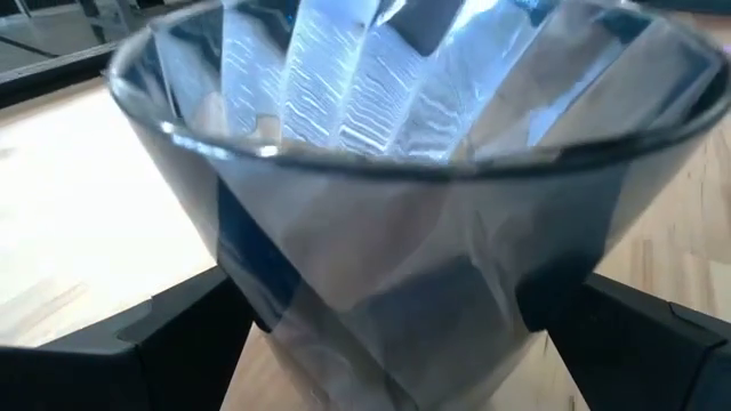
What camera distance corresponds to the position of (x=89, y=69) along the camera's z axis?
347 millimetres

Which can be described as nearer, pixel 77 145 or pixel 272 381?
pixel 272 381

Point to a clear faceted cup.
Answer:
(388, 228)

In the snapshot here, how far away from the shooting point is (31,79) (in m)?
0.32

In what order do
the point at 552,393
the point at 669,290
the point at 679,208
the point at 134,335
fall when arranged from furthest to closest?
the point at 679,208 > the point at 669,290 > the point at 552,393 > the point at 134,335

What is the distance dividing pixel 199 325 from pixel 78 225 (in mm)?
162

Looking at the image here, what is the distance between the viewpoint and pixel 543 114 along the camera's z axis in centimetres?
9.3

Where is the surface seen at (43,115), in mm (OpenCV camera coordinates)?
(-243, -70, 274)

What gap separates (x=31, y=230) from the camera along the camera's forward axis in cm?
18.4

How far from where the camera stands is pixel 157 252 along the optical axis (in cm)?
17.5

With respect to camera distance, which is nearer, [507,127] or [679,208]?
[507,127]

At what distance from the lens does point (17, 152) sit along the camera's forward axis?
9.36 inches

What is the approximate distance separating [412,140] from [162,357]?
0.08 meters

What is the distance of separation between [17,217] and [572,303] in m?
0.25

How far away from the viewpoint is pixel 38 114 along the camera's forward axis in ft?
0.91

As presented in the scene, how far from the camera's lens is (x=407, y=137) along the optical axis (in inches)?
4.41

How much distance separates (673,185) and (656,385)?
0.21 m

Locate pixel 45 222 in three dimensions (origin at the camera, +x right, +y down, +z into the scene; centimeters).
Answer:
(-16.7, 0.7, 18.9)
